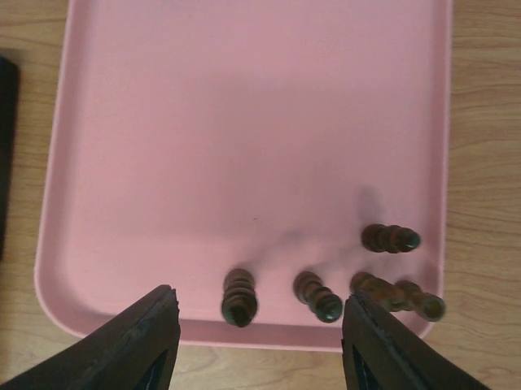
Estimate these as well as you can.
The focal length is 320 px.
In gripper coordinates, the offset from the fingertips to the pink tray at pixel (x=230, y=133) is 0.8 inches to the left, 0.9 inches up and 4.5 inches forward.
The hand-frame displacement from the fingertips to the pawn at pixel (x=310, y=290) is 0.9 inches to the right, 1.6 inches down and 2.1 inches forward.
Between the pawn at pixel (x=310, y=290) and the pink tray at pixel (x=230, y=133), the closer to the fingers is the pawn.
